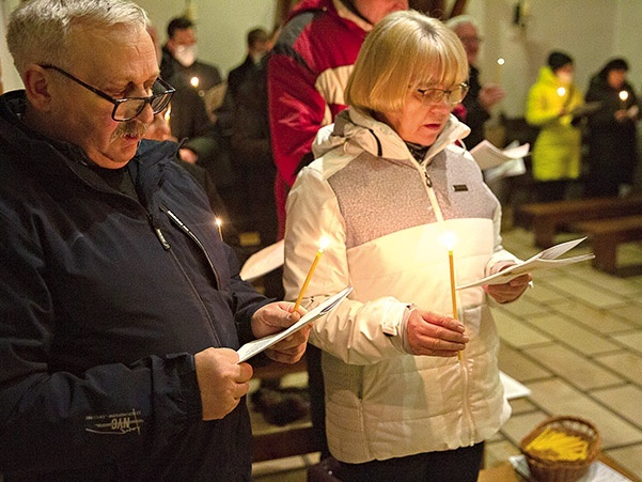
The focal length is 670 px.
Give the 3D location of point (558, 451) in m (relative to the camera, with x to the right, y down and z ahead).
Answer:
(0.79, 0.70, 2.23)

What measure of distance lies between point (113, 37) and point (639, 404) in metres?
2.96

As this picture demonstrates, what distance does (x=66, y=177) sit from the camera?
1.12m

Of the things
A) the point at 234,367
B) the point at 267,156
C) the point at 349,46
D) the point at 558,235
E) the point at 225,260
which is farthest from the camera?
the point at 558,235

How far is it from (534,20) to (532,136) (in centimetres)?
117

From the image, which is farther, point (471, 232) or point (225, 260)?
point (471, 232)

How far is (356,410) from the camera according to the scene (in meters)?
1.63

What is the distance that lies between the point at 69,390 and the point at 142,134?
46 centimetres

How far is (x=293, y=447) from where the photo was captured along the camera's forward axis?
2294 millimetres

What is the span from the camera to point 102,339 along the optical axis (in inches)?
44.0

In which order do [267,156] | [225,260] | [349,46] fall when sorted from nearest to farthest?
[225,260]
[349,46]
[267,156]

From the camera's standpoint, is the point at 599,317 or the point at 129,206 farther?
the point at 599,317

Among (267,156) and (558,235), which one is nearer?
(267,156)

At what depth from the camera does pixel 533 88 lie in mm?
6218

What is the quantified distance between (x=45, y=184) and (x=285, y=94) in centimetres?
110

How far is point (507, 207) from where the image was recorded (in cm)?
669

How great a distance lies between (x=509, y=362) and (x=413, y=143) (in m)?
2.31

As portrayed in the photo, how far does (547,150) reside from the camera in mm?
6078

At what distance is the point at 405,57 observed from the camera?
1.53 meters

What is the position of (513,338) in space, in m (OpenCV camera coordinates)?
(1.13, 0.57, 3.94)

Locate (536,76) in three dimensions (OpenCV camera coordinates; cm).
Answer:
(216, -165, 672)

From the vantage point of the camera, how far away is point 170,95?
48.4 inches

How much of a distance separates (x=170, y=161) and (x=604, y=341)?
321 cm
